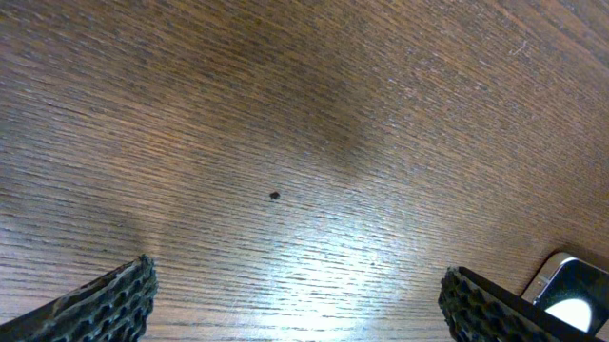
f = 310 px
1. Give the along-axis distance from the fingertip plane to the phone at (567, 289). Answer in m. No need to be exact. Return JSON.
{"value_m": 0.05}
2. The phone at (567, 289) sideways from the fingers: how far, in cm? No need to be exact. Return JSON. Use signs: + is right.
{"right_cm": 14}
